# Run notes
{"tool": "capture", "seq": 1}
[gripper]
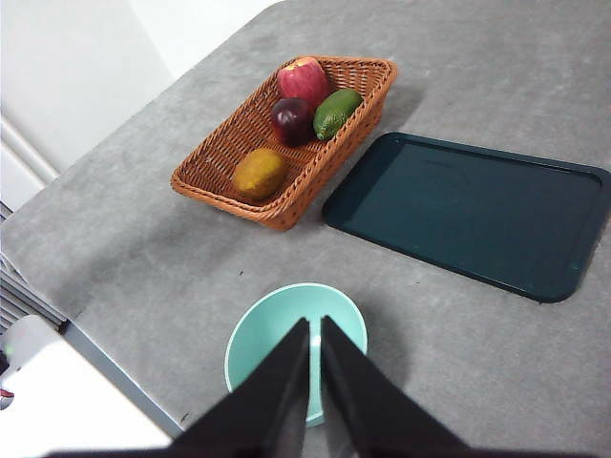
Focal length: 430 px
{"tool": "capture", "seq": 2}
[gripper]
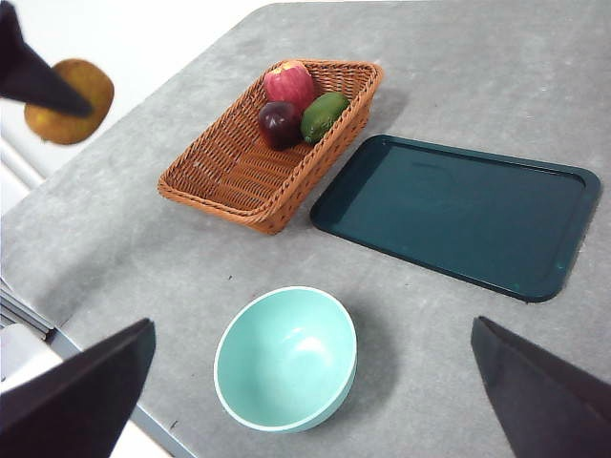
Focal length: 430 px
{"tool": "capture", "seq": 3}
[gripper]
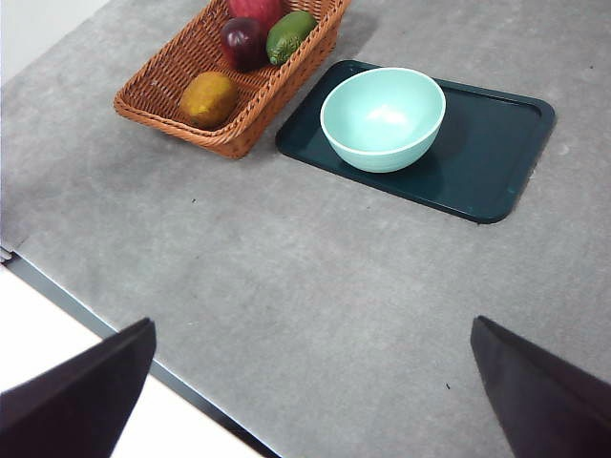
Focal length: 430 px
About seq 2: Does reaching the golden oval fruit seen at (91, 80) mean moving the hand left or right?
Left

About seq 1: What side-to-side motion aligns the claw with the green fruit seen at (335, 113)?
Right 0.028 meters

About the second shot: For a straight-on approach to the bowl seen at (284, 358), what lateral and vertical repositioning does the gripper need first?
Left 0.026 meters, down 0.178 meters

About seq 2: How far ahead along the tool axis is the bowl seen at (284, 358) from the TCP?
0.215 meters

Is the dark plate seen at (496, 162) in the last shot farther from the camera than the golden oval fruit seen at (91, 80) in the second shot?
Yes

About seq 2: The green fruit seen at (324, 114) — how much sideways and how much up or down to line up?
Right 0.015 meters, up 0.010 meters

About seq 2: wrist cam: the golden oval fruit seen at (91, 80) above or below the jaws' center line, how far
Up 0.059 meters

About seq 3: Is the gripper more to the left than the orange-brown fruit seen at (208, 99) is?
No

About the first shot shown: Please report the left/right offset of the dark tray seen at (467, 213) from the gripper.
Right 0.158 meters

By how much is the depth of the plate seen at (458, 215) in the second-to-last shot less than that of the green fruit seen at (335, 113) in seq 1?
0.090 meters

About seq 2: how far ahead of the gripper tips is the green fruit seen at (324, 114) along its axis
0.445 meters

